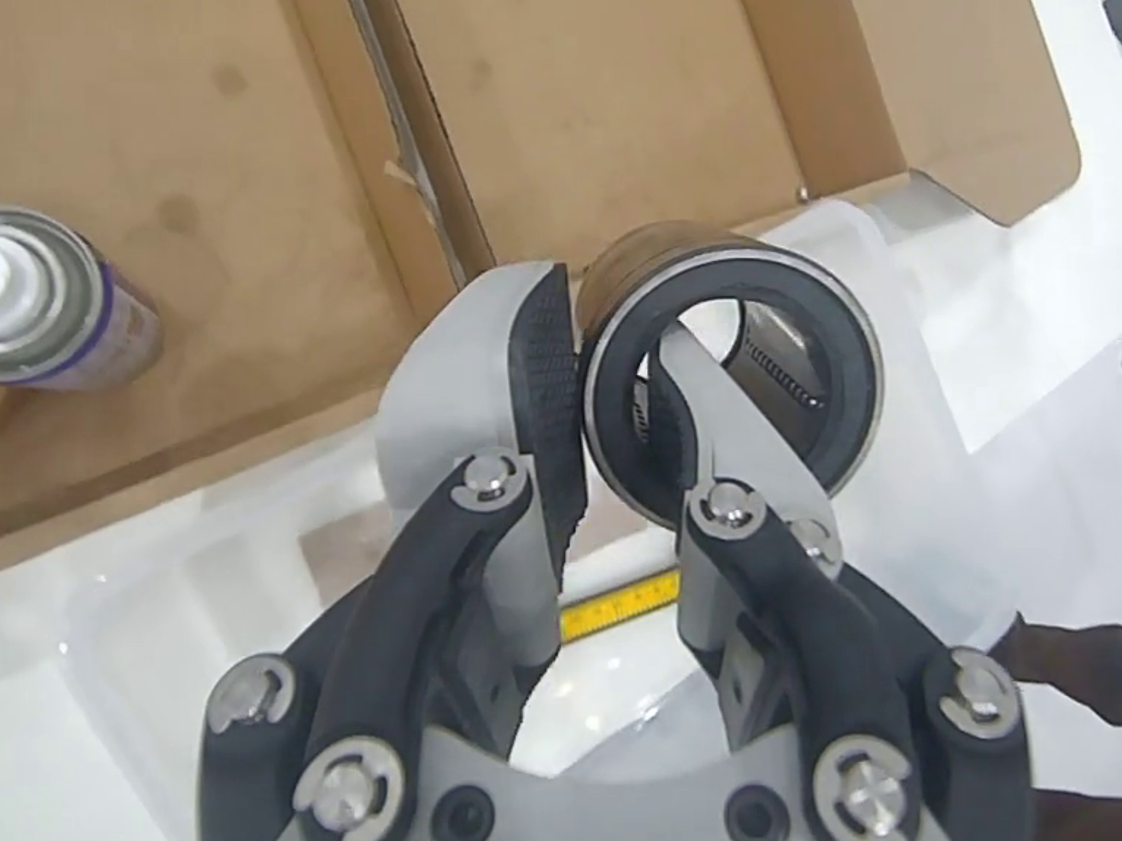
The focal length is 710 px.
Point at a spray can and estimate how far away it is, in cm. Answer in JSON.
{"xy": [9, 295], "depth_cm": 15.2}
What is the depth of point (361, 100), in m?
0.260
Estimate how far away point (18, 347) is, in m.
0.161
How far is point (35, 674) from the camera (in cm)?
23.2
